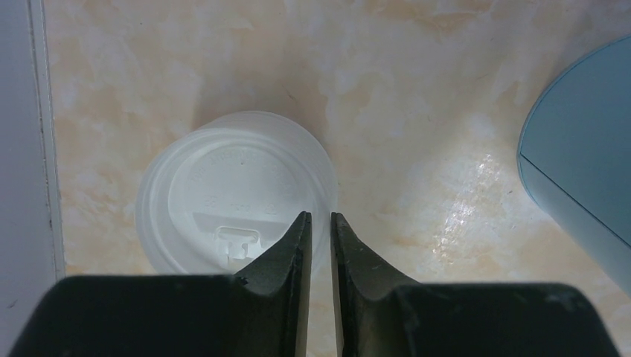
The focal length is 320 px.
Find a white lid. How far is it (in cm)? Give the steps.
Pixel: (228, 187)
Edges: (142, 245), (294, 152)
Span in the image = sqrt((294 - 142)^2 + (245 - 152)^2) = 178 px
Physical span: about 9.2 cm
Depth = focal length * physical span / span in the image = 320 * 9.2 / 178 = 16.5 cm
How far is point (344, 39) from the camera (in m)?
0.164
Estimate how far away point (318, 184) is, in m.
0.156
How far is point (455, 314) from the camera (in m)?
0.031
